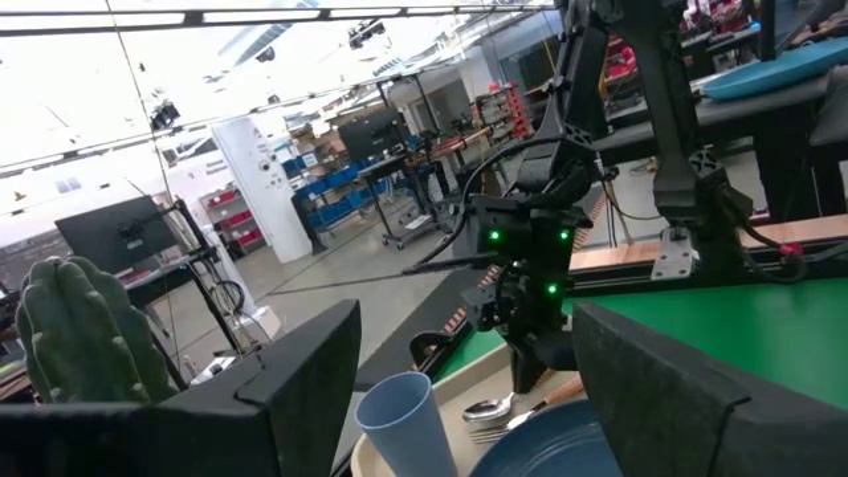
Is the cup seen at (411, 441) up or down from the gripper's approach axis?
down
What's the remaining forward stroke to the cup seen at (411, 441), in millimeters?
around 239 mm
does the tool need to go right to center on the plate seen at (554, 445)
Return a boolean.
true
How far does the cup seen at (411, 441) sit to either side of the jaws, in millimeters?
27 mm to the left
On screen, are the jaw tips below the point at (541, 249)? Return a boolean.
true
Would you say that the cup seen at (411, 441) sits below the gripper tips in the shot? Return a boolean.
true
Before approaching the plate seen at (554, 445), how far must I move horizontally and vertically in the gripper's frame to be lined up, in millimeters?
126 mm to the right, then 310 mm down
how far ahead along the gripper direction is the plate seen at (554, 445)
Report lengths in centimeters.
around 26.4 cm
